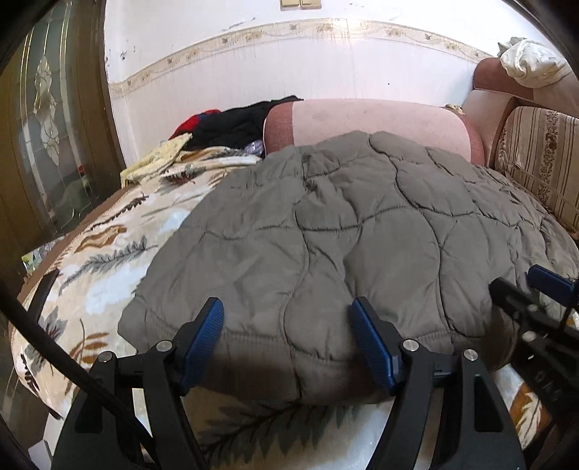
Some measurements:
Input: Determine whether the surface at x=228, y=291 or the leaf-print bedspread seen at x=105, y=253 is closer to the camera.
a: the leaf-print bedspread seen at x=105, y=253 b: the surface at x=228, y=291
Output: b
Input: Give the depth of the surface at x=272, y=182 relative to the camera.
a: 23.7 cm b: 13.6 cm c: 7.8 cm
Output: a
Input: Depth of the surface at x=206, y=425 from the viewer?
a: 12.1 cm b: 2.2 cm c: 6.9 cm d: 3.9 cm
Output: a
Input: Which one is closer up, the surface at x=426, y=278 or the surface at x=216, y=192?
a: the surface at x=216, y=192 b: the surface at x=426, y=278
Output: b
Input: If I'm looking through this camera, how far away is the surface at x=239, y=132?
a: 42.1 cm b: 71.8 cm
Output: b
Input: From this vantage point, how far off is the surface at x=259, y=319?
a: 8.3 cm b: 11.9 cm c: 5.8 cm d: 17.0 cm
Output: b
